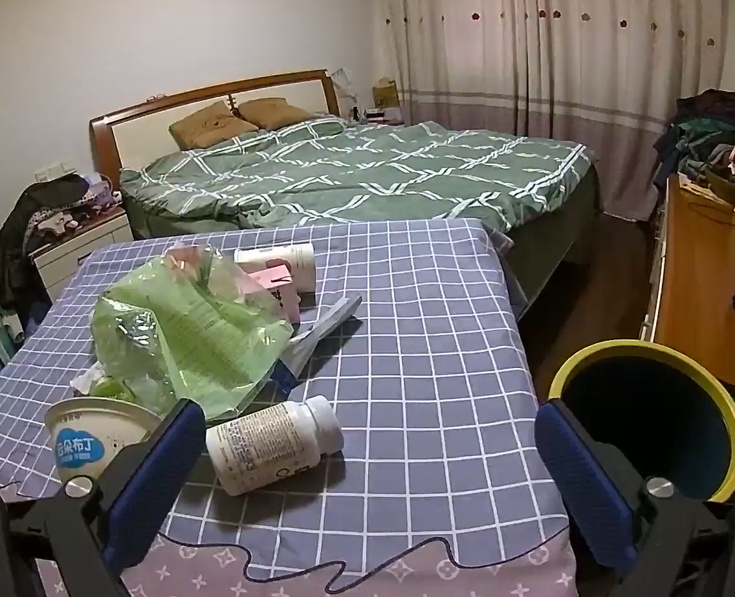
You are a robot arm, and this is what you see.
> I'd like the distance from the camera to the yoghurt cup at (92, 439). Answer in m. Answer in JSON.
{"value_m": 0.182}
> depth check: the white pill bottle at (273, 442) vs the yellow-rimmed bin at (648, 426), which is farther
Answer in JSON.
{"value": "yellow-rimmed bin"}
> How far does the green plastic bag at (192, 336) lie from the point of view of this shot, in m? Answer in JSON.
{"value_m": 0.268}
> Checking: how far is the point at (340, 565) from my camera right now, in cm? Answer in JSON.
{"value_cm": 18.7}
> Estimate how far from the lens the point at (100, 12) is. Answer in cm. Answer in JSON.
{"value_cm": 148.9}
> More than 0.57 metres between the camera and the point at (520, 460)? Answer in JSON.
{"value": false}
